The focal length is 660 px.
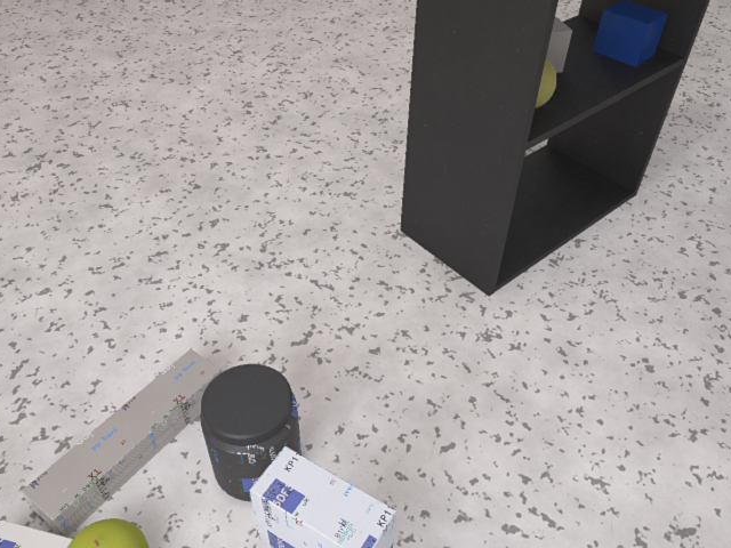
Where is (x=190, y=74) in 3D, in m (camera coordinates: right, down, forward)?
(-0.310, -0.352, 1.179)

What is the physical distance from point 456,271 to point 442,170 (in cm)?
13.5

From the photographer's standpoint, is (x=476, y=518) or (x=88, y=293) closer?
(x=476, y=518)

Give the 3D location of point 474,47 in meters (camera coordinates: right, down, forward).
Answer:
(0.106, -0.219, 0.640)

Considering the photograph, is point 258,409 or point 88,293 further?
point 88,293

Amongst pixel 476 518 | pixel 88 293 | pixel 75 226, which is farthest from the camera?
pixel 75 226

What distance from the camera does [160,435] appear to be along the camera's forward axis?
0.631 m

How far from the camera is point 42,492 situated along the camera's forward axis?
572 millimetres

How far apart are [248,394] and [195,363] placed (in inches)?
5.24

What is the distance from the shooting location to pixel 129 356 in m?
0.724

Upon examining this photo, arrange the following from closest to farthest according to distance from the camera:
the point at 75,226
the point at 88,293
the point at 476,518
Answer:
the point at 476,518 < the point at 88,293 < the point at 75,226

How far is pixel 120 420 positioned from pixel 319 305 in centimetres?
25.7

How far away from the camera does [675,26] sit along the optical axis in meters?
0.791

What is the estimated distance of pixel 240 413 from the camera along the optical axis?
1.800ft

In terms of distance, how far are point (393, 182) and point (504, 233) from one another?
0.271 m

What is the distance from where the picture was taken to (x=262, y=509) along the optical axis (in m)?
0.429

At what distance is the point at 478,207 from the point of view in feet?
2.432

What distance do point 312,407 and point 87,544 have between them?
241 mm

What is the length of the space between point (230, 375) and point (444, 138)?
0.350m

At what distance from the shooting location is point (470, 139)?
0.703m

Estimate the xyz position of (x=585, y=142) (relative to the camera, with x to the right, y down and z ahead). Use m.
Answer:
(0.323, -0.194, 0.967)

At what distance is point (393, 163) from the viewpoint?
3.267 ft
